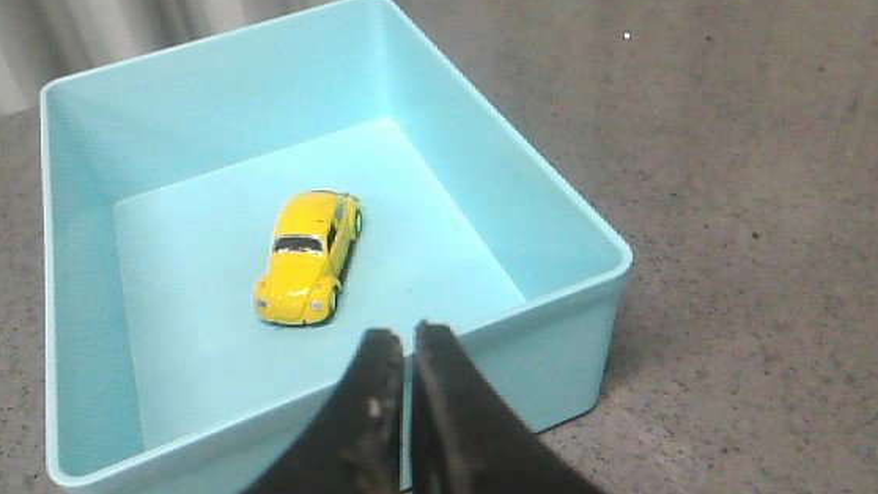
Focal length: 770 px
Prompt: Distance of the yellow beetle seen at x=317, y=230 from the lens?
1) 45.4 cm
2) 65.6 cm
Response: 1

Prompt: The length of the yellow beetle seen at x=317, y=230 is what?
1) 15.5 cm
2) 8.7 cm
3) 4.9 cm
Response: 2

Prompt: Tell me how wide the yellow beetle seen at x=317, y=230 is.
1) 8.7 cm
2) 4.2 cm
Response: 2

